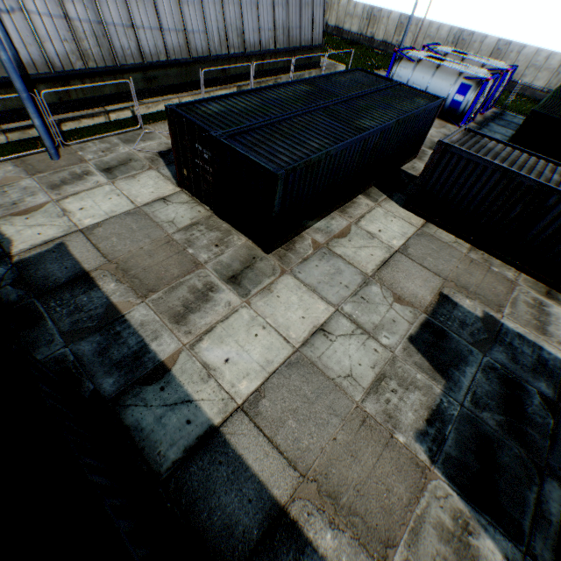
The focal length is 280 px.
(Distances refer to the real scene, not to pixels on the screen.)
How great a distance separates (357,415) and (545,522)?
162 inches

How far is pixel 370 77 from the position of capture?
49.7ft

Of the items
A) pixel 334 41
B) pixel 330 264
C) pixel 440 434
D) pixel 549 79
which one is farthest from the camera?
pixel 334 41

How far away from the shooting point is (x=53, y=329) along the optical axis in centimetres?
709

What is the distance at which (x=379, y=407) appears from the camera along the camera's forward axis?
6.81 meters

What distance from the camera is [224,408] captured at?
21.0 feet

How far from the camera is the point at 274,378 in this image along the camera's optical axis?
22.8 ft

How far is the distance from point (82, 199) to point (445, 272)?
13603 millimetres

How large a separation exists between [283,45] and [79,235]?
67.7 ft

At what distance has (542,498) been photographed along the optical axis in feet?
19.7

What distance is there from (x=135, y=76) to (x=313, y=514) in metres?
19.9

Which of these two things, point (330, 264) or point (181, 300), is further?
point (330, 264)

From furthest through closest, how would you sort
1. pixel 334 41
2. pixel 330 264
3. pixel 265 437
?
pixel 334 41 → pixel 330 264 → pixel 265 437

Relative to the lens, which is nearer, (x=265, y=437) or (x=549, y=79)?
(x=265, y=437)

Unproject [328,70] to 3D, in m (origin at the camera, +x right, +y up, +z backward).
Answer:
(4.16, 18.27, -24.41)

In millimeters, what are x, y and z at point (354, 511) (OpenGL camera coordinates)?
(1444, -4503, -5469)

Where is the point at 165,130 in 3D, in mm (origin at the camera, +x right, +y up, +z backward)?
(-6023, 7855, -14656)

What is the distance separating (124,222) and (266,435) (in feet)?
27.5

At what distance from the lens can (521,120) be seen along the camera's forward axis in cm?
2323

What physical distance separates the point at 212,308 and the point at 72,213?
6.49 meters

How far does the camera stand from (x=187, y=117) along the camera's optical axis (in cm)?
895

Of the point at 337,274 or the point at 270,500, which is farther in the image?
the point at 337,274

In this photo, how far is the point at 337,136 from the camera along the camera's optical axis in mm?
9672
